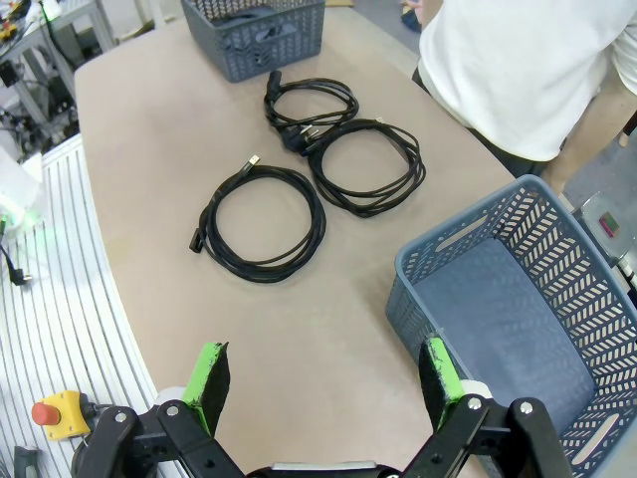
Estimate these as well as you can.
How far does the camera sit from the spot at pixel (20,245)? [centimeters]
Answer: 61.8 centimeters.
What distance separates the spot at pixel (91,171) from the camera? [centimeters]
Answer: 52.5 centimeters.
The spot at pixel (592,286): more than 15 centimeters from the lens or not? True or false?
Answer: True.
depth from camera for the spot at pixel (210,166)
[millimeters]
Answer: 522 millimeters.
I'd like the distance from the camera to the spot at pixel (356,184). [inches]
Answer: 19.9 inches.
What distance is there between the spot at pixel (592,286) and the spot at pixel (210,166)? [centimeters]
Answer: 54.6 centimeters.
